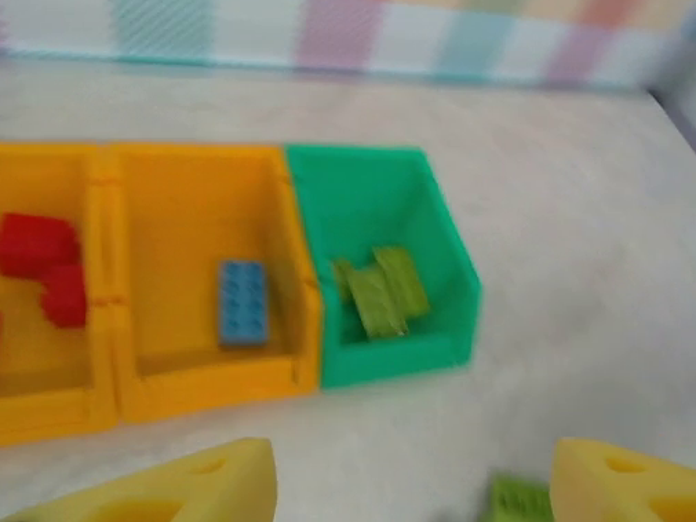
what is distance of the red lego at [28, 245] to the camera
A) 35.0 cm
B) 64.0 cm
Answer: A
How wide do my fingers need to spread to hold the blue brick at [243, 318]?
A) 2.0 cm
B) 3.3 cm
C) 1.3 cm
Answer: B
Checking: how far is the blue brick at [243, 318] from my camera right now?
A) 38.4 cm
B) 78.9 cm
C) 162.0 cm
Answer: A
